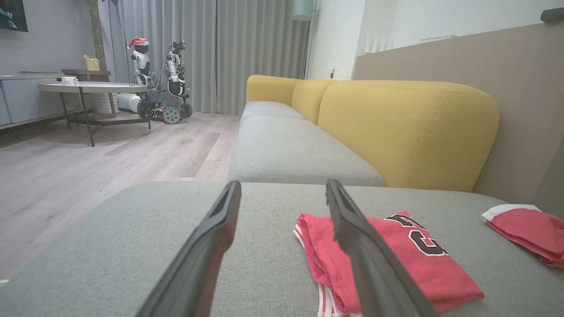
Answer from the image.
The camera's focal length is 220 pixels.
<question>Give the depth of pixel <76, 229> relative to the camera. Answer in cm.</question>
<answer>35 centimetres</answer>
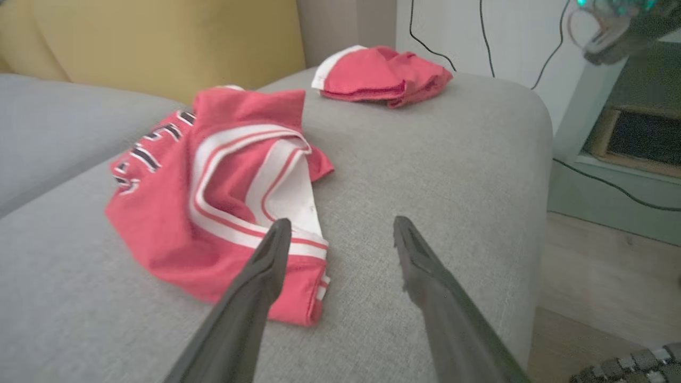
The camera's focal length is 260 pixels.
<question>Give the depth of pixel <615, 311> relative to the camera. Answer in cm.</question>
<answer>47 centimetres</answer>
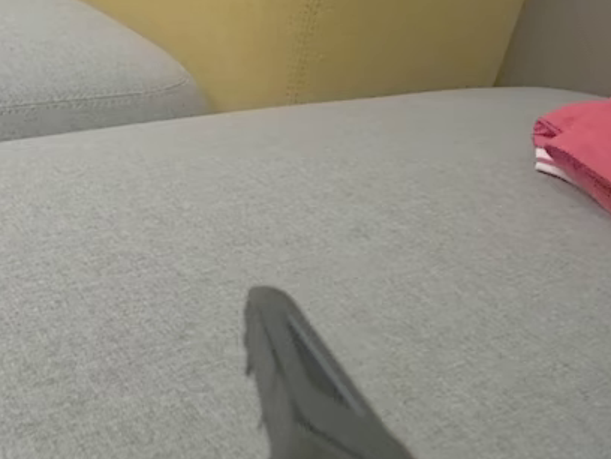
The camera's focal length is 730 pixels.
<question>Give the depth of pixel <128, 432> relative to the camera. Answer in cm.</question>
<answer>21 centimetres</answer>
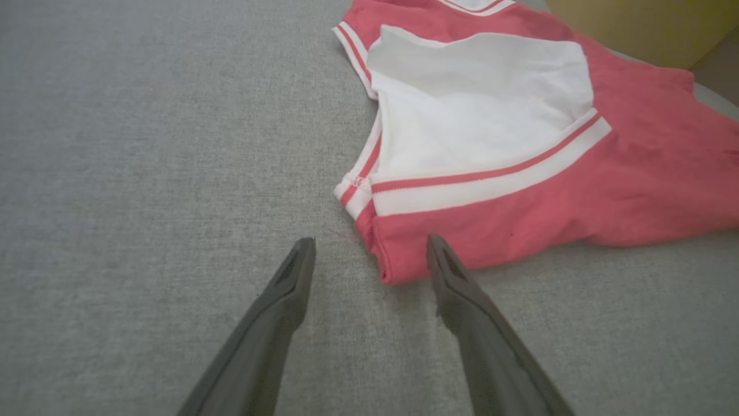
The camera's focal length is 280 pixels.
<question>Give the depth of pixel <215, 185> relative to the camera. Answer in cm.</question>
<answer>12 centimetres</answer>
